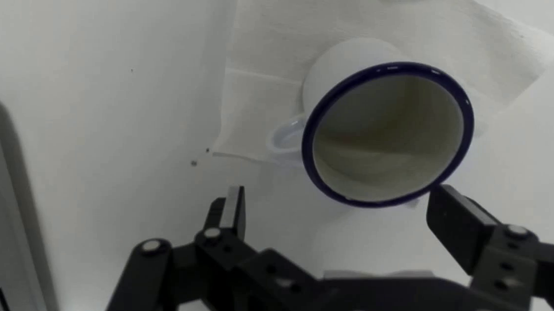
Of the two, the white paper towel near <259, 110> and point <506, 291>, which is closest to the camera?
Answer:
point <506, 291>
Which is closest to the camera between point <139, 224> and point <477, 91>?
Answer:
point <477, 91>
If you measured from the camera, would point <473, 304> or point <284, 251> be closer?
Answer:
point <473, 304>
Find the distance between point <279, 81> and the camera. Give it in millimeters. Just the number.
Answer:
248
depth of point <375, 18>
Give it in millimeters. Just the number.
Answer:
225
How far is the white paper towel near <259, 110> from point <279, 81>, in millimeters? Just the number.
Answer:
28
